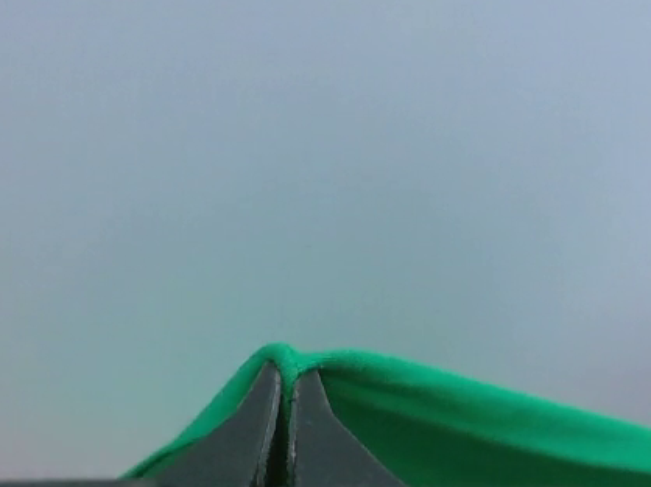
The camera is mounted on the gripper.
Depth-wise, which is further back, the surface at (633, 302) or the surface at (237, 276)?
surface at (633, 302)
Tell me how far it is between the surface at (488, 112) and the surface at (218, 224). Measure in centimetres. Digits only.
24
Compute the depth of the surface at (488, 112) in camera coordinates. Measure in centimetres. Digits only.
51
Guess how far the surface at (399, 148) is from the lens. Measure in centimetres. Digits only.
50
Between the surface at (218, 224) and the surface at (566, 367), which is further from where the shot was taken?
surface at (566, 367)
